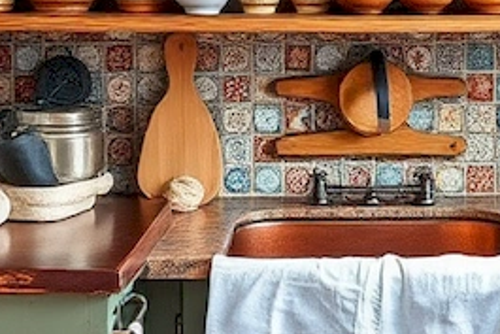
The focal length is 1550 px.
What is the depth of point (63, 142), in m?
2.957
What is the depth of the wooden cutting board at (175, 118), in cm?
321.1
